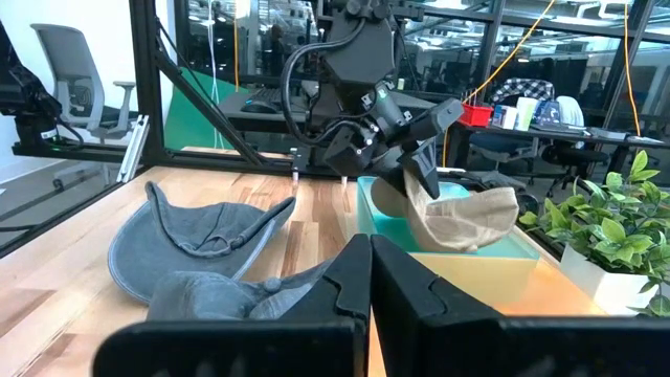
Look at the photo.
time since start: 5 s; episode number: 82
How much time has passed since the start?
5 s

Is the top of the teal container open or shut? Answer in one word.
Open

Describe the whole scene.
A dark robot arm holds a tan cap over a teal bin on a wooden table, while blue-grey caps lie nearby on the left. Another gripper's dark fingers show at the bottom of the view, and a leafy green plant in a white pot stands on the right. Behind the table are office chairs, desks and large glass panels.

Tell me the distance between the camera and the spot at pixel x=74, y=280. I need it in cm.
About 35.9 cm

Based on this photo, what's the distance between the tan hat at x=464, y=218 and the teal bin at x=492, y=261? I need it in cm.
About 5.4 cm

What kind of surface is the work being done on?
A light wooden tabletop

